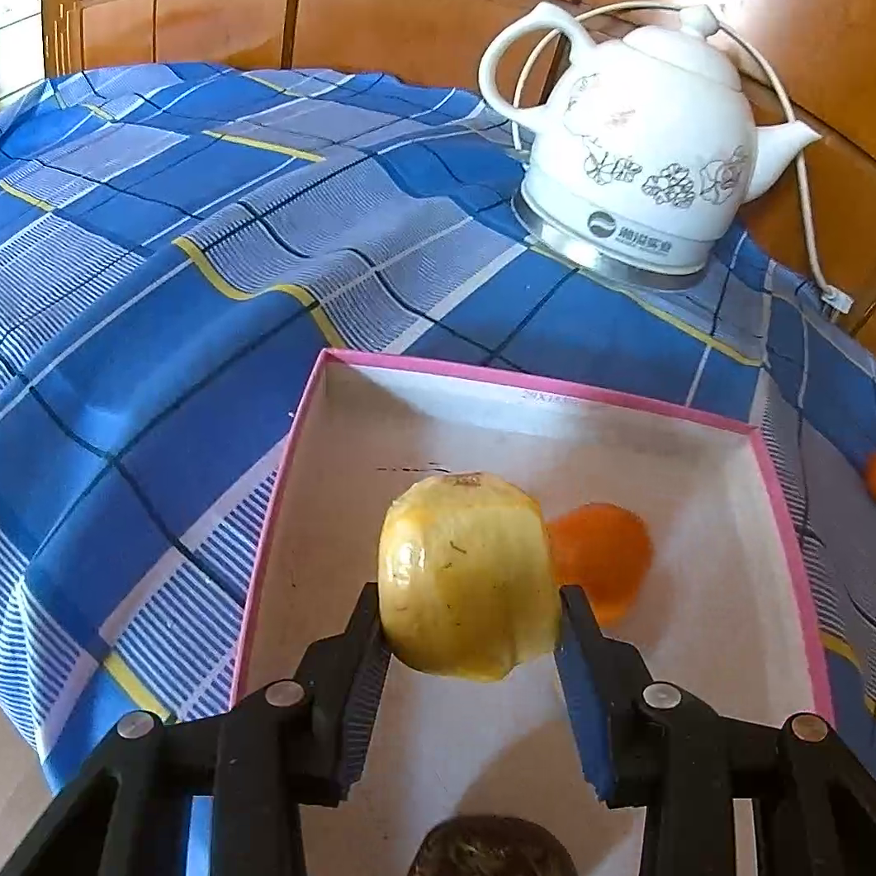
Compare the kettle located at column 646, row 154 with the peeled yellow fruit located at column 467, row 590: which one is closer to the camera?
The peeled yellow fruit is closest.
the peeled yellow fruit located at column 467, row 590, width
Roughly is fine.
Just about 4 centimeters.
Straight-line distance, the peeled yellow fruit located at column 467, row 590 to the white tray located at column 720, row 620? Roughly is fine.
Somewhere around 13 centimeters.
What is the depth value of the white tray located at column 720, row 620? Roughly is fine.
Roughly 17 centimeters from the viewpoint.
